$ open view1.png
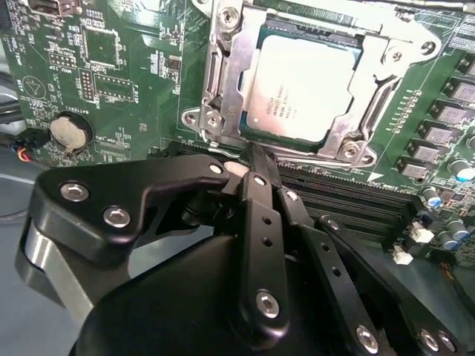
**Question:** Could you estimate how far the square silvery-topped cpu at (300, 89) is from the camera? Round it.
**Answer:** About 5 in

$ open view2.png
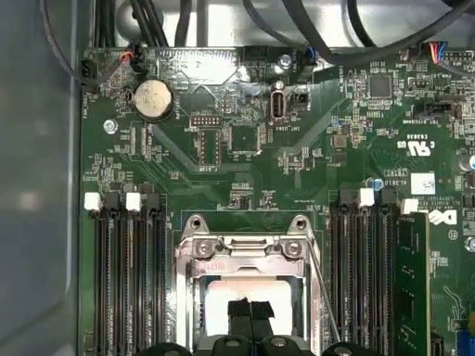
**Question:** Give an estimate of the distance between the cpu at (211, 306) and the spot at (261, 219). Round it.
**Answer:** About 2 in

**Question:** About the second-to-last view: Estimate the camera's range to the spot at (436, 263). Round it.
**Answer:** About 8 in

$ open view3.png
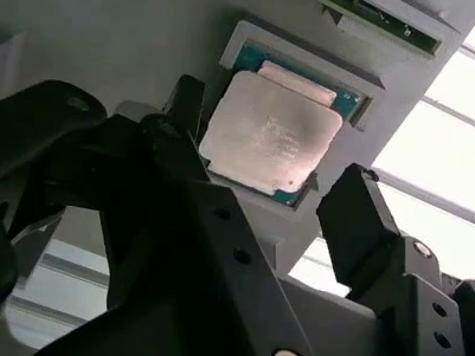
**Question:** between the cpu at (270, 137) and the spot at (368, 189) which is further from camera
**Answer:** The cpu at (270, 137)

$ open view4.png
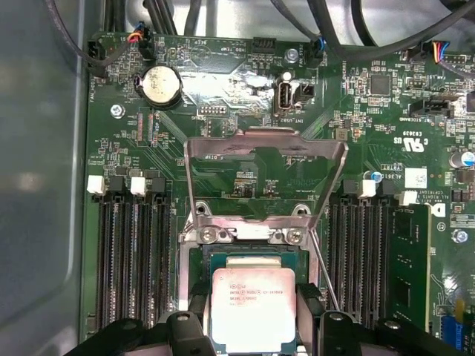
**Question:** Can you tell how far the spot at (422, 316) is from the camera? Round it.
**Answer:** About 5 in

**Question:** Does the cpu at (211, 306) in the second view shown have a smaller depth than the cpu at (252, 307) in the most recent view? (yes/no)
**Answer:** No

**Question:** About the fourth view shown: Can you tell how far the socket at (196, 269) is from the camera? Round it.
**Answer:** About 6 in

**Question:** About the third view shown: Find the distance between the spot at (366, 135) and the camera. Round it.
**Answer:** About 7 in

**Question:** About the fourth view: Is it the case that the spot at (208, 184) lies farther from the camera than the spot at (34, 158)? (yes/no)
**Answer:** Yes

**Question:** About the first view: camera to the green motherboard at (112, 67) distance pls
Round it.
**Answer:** About 6 in

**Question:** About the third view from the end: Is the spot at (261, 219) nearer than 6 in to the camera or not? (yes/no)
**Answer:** No

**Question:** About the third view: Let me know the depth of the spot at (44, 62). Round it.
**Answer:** About 7 in

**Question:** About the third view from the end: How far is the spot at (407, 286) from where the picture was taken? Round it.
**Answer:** About 7 in

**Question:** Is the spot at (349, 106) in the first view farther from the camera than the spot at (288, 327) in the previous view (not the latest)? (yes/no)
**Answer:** Yes

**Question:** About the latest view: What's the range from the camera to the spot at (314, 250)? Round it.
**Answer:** About 6 in

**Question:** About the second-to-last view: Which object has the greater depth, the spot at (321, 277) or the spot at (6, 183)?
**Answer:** The spot at (321, 277)

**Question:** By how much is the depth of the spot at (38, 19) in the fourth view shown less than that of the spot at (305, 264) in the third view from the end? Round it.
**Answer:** 3 in

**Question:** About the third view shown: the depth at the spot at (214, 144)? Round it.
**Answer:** About 7 in

